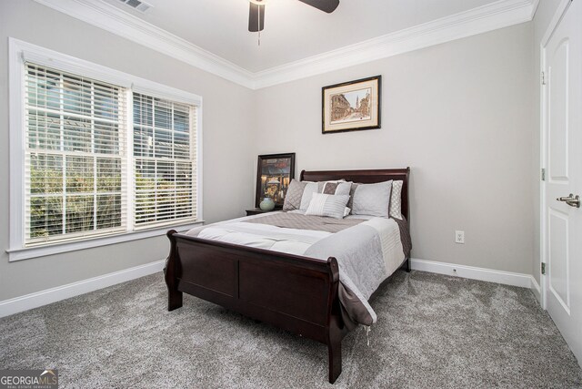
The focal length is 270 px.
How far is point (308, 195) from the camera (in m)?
3.429
